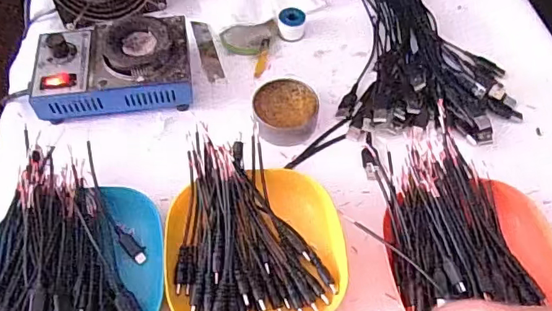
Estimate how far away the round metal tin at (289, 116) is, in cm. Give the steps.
Edges: (285, 78), (285, 146)
True span ≈ 6.7 cm
Apparent span = 146 − 78 = 68 px
Focal length ≈ 500 px
Depth = focal length × true span / apparent span = 500 × 6.7 / 68 = 49.3 cm
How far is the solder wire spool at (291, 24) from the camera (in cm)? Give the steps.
Edges: (292, 7), (292, 41)
True span ≈ 3.9 cm
Apparent span = 41 − 7 = 34 px
Depth = focal length × true span / apparent span = 500 × 3.9 / 34 = 57.4 cm
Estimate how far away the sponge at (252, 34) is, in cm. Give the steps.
Edges: (221, 43), (278, 34)
True span ≈ 6.5 cm
Apparent span = √((278 − 221)² + (43 − 34)²) = 58 px
Depth = focal length × true span / apparent span = 500 × 6.5 / 58 = 56.0 cm
